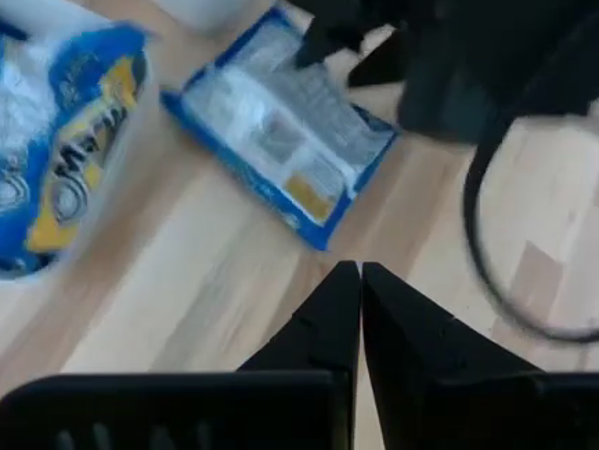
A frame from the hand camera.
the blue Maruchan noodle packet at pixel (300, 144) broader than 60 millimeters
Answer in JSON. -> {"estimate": true}
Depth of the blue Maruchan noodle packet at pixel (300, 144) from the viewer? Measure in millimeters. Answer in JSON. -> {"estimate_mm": 332}
